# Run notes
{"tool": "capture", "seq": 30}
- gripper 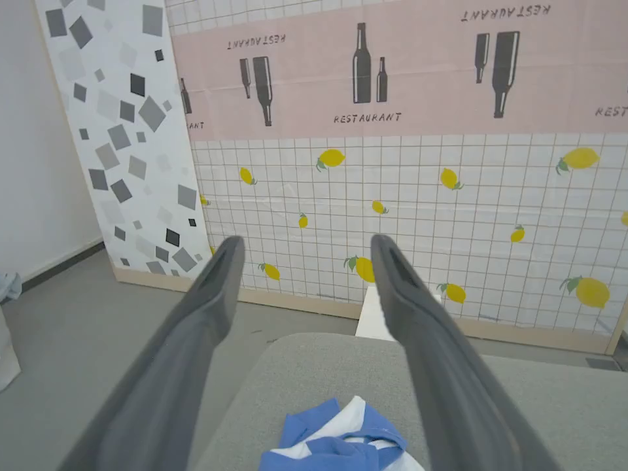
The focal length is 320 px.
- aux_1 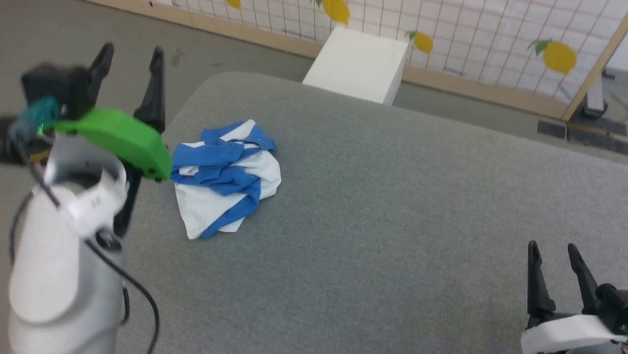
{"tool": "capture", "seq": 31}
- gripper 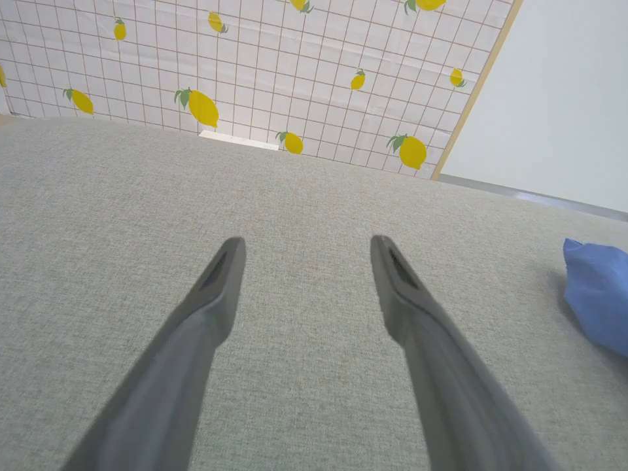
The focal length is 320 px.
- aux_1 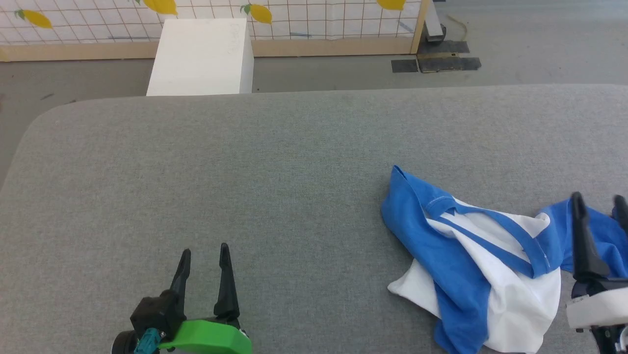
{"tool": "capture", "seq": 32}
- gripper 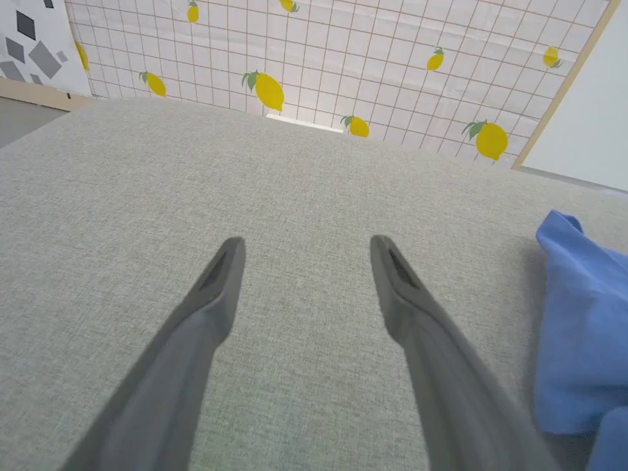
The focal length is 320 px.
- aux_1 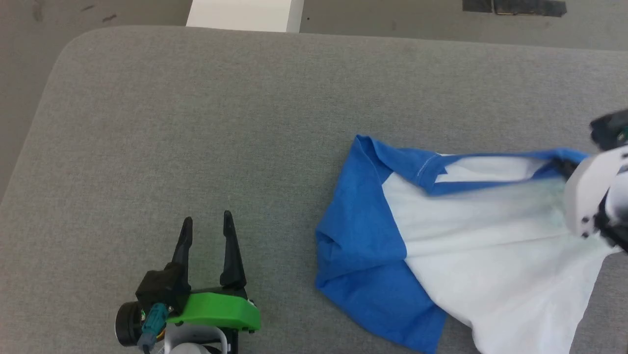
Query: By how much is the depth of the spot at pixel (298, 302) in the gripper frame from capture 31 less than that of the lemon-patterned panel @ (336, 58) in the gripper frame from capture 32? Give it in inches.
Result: 21.1
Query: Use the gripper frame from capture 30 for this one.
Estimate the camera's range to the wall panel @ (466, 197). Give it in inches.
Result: 32.9
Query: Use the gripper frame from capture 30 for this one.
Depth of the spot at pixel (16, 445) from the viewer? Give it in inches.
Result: 28.6
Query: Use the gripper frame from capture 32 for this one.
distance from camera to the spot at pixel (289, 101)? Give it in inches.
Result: 32.5
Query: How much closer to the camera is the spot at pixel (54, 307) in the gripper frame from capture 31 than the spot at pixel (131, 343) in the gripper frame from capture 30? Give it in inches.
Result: 34.5
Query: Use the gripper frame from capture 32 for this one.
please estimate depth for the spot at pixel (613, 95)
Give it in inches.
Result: 33.1
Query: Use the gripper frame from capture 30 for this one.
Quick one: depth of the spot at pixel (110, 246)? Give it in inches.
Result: 51.9
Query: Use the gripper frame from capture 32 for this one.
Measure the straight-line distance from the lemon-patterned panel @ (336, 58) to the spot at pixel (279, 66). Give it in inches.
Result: 5.6
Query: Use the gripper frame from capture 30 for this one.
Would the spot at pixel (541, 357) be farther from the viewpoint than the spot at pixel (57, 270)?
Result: no
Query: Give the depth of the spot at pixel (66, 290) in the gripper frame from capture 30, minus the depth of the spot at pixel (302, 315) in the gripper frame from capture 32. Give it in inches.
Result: 47.4
